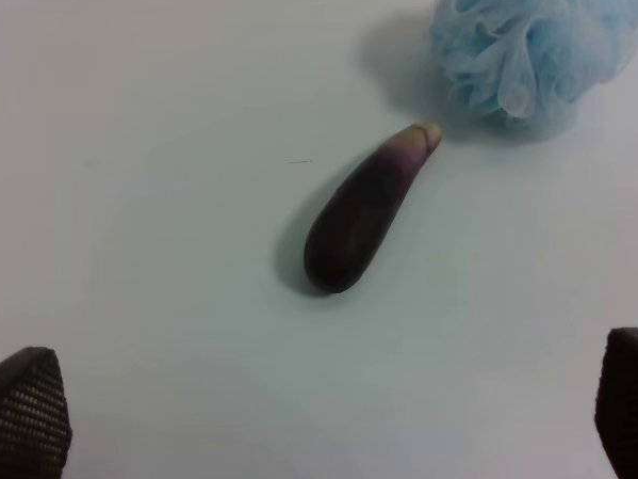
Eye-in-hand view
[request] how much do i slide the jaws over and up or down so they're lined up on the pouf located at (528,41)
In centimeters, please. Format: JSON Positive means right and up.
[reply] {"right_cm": 13.4, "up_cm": 2.0}
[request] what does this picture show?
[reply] a dark purple eggplant and a light blue mesh bath pouf sit on a white surface, with dark gripper fingers at the edges.
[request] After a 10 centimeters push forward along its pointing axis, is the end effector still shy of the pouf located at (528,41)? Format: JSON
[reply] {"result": true}
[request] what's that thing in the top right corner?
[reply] it's a light blue mesh bath pouf.
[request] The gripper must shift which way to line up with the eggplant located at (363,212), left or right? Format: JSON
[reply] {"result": "right"}
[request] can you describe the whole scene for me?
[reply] it's a view looking down at a plain white surface with a dark purple eggplant lying near the middle. a fluffy light blue mesh pouf is partly in view at the top right. two dark, textured gripper fingers poke in from the lower left and lower right edges.
